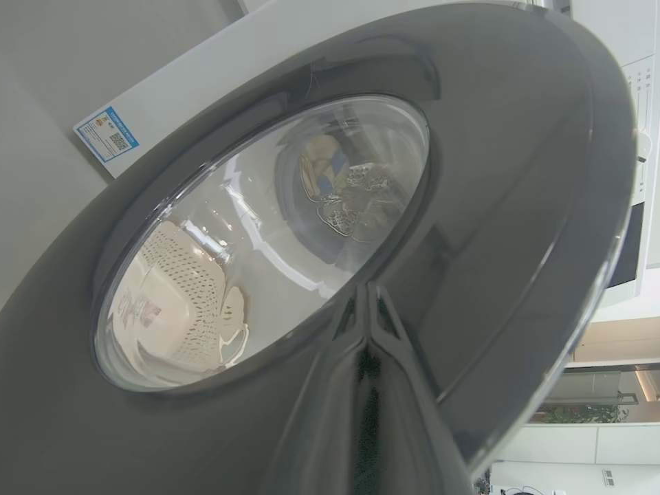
| farther item, pixel (44,159) vs pixel (131,38) | pixel (131,38) |
| sensor-to-pixel (12,18) distance (mm) | 559 |
| distance between pixel (131,38) and pixel (70,193) (mm) | 388 |
| nearer the camera, pixel (164,76) or pixel (70,193) | pixel (164,76) |
| pixel (107,31)-pixel (249,25) closer to camera | pixel (249,25) |
